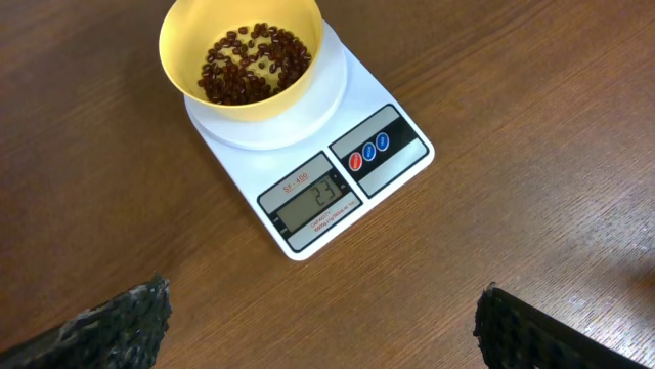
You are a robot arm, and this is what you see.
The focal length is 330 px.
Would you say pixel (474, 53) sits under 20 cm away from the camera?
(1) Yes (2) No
2
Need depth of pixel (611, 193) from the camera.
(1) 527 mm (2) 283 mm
2
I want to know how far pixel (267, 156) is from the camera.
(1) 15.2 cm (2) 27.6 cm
2
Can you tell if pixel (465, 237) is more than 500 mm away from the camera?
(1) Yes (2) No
2
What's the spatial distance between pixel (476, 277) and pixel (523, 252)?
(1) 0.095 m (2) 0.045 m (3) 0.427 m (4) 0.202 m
2
